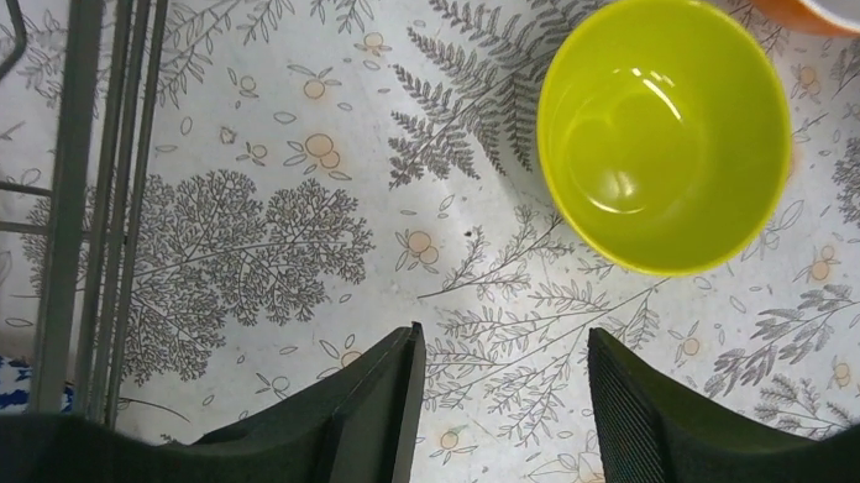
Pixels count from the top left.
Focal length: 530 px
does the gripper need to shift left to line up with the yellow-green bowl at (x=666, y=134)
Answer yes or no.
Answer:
no
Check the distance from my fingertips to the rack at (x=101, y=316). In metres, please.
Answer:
Approximately 0.176 metres.
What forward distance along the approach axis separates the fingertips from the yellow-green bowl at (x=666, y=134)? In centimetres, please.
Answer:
The yellow-green bowl at (x=666, y=134) is 13.5 centimetres ahead.
